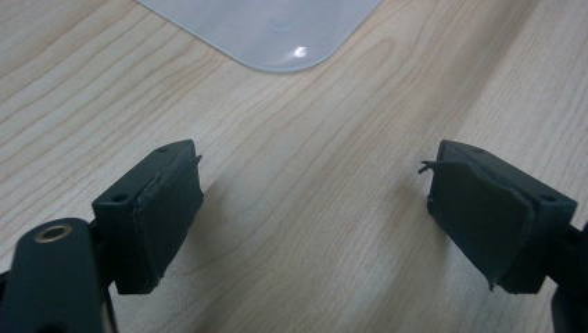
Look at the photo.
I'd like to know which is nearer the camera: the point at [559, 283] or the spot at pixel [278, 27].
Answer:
The point at [559, 283].
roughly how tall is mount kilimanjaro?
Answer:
about 5,895 metres
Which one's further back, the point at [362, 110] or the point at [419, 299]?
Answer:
The point at [362, 110].
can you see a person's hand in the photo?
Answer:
no, there's no hand in view
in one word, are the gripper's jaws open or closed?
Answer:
open
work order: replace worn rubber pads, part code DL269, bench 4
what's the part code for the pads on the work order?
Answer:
the part code is DL269.
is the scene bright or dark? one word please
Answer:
bright
